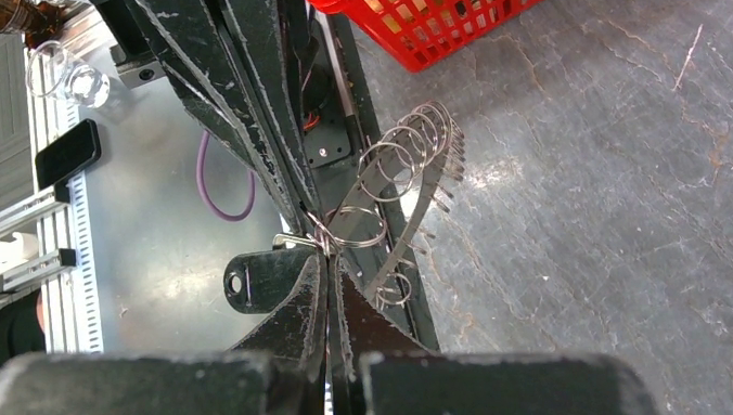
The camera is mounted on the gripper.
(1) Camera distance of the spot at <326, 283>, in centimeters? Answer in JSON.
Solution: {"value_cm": 12.0}
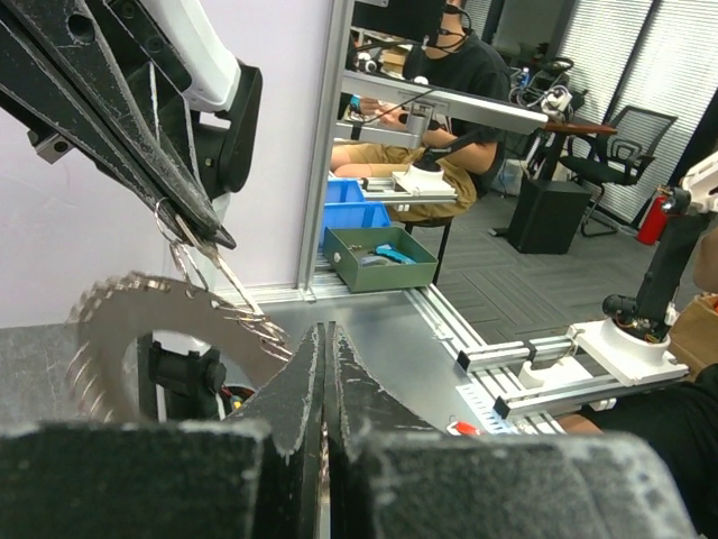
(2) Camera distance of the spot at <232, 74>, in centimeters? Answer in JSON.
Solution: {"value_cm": 44.9}
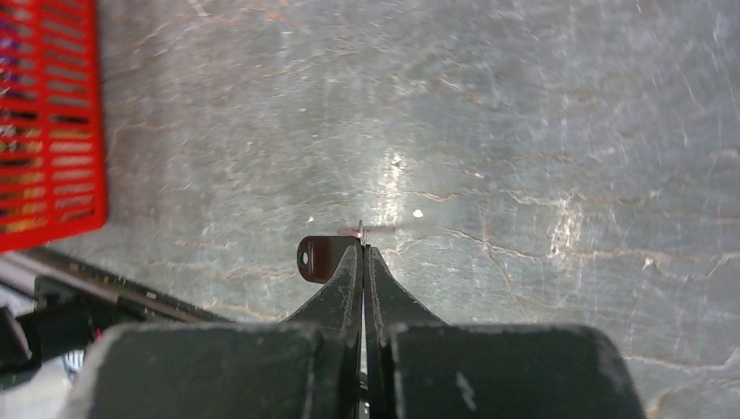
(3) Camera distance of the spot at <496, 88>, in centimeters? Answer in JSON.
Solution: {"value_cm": 27.1}
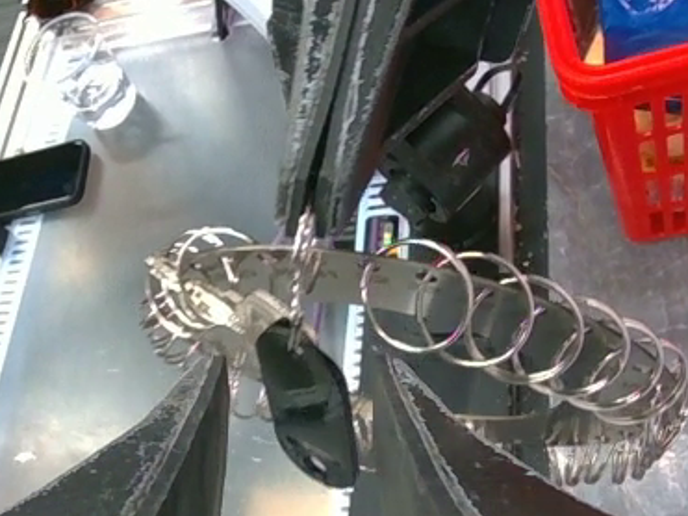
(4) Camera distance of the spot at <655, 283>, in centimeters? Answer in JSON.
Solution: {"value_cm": 58.2}
